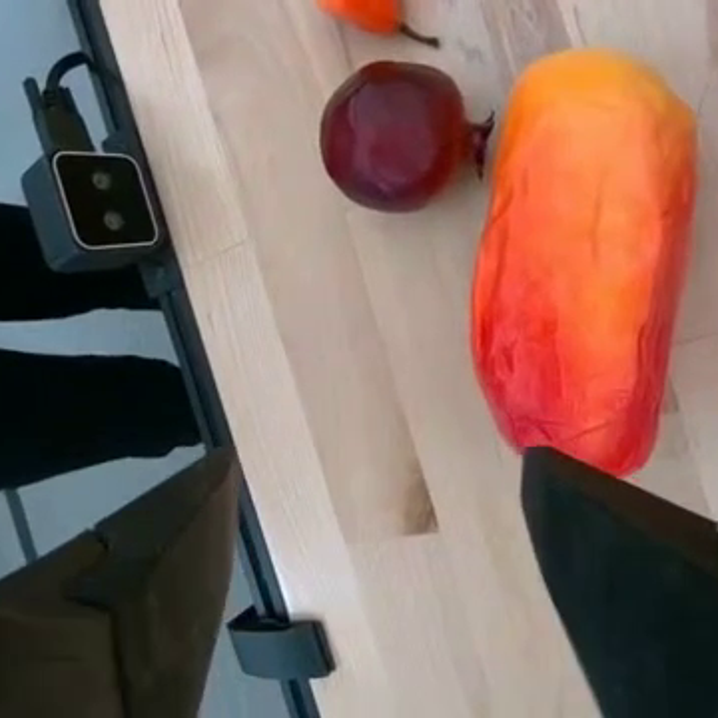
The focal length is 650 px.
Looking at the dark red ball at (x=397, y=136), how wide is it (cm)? roughly 4.6 centimetres
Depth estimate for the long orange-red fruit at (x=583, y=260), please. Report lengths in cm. roughly 16.0 centimetres
